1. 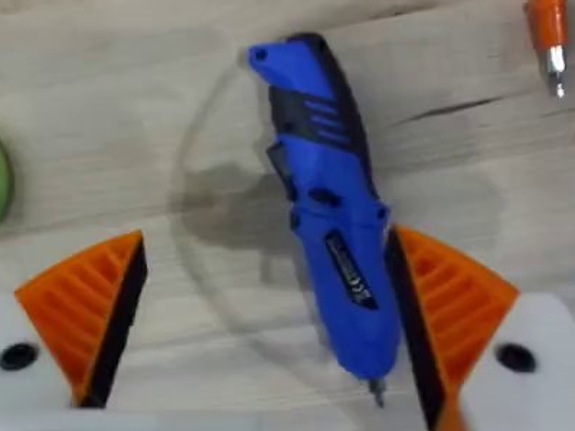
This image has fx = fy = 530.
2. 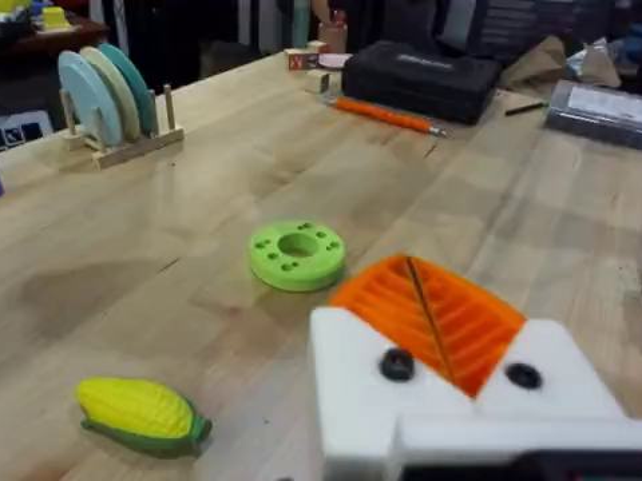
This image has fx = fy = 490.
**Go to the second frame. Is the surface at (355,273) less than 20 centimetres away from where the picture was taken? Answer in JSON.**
{"value": false}

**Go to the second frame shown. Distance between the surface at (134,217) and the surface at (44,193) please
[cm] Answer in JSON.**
{"value_cm": 11.5}

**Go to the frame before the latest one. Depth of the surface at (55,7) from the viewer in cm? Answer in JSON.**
{"value_cm": 30.8}

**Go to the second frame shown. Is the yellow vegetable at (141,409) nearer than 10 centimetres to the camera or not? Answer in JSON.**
{"value": false}

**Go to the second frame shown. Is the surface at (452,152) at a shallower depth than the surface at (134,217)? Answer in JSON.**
{"value": false}

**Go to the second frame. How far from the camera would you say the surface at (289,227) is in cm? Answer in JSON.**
{"value_cm": 47.0}

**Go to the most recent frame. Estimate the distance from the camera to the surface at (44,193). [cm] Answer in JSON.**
{"value_cm": 51.7}

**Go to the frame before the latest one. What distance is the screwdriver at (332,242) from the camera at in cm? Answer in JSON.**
{"value_cm": 29.1}

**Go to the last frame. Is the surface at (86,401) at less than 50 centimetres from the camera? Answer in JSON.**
{"value": true}

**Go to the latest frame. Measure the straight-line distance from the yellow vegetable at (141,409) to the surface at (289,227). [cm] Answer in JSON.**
{"value_cm": 22.9}

